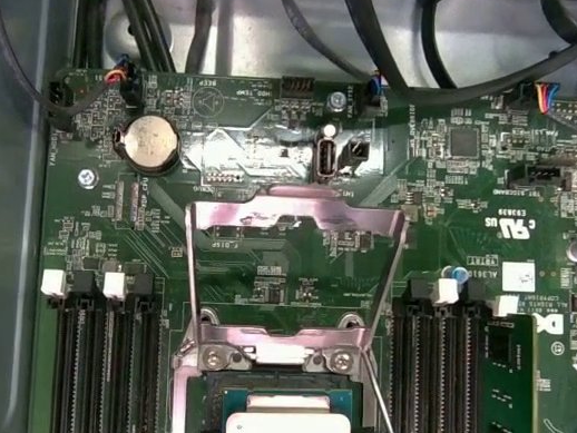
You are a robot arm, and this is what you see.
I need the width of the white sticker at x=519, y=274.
1.3 centimetres
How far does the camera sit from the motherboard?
15.9 centimetres
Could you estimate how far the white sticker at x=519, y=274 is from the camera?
17.3 centimetres
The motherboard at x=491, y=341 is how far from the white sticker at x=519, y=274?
3.4 centimetres
